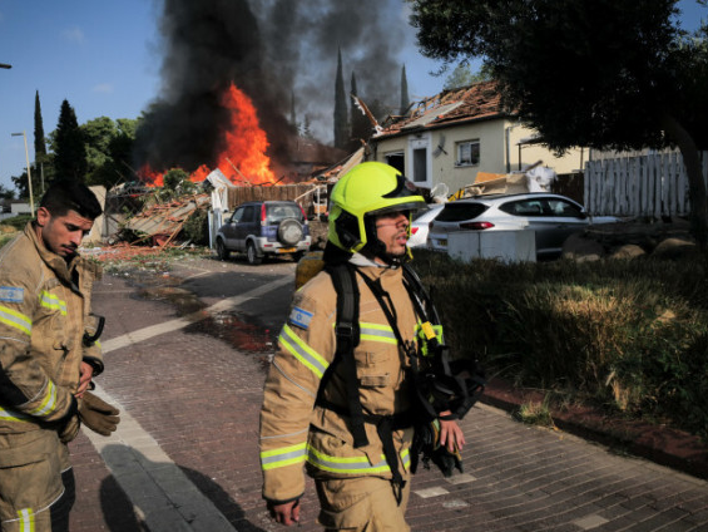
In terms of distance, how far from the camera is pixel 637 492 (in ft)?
13.7

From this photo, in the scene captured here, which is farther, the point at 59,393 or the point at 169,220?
the point at 169,220

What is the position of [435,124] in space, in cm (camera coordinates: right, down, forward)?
(327, -570, 2595)

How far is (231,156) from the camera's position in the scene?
1451 inches

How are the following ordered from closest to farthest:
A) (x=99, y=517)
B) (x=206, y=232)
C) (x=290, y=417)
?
(x=290, y=417) → (x=99, y=517) → (x=206, y=232)

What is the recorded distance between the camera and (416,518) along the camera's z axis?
151 inches

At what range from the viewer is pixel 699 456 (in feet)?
14.5

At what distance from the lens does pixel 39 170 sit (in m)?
72.6

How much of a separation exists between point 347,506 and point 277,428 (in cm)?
37

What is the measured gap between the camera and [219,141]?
37713 mm

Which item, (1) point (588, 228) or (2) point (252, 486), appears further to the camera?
(1) point (588, 228)

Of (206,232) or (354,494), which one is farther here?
(206,232)

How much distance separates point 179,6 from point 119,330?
32.9 m

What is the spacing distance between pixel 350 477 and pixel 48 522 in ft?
4.31

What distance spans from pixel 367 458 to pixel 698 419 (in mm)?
3516

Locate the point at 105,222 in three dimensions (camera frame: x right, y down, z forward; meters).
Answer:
(-13.19, -2.30, 33.00)

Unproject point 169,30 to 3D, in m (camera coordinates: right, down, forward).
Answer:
(-11.19, -14.26, 37.92)

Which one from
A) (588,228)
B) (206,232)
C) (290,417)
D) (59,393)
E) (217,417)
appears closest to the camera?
(290,417)

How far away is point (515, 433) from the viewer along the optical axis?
531 centimetres

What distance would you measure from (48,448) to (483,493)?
2.77 metres

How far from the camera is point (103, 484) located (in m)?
4.18

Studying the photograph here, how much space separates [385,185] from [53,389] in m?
1.51

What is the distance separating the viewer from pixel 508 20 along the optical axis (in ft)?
25.3
